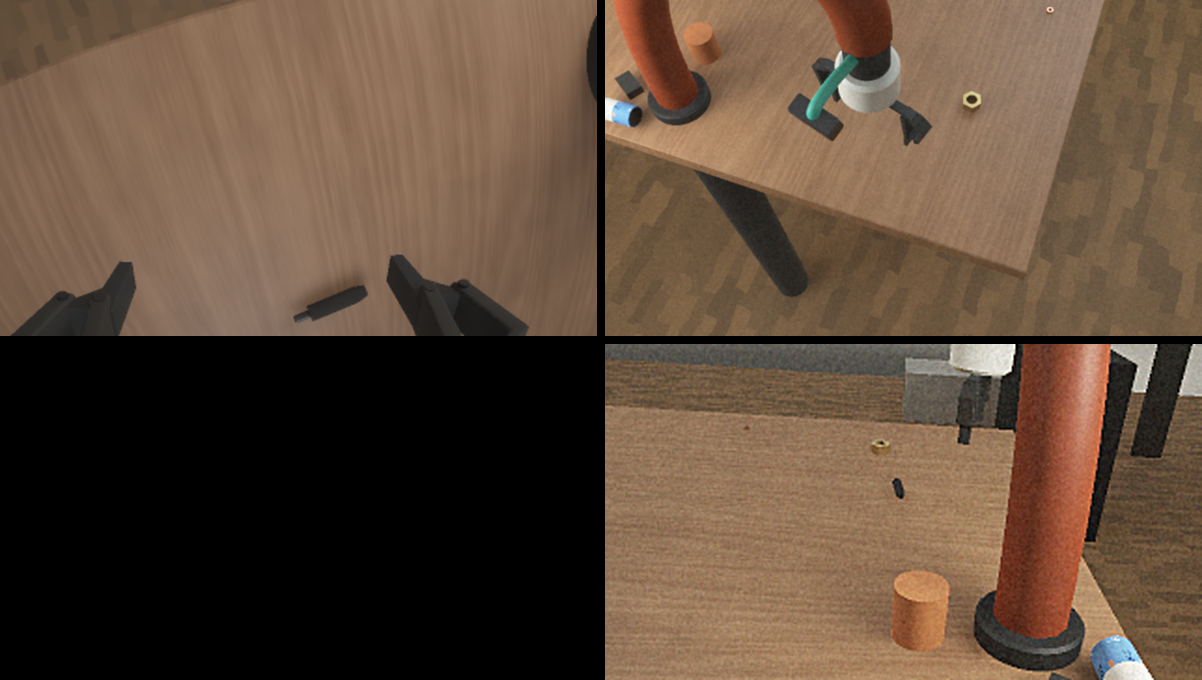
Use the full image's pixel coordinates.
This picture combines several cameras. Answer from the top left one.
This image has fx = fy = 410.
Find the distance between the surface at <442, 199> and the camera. About 26.4 cm.
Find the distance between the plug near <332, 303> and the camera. About 26.3 cm.
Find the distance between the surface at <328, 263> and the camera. About 26.3 cm.
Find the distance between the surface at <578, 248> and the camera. About 31.7 cm.
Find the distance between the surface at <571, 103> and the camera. About 26.2 cm.
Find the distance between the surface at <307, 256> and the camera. About 25.8 cm.
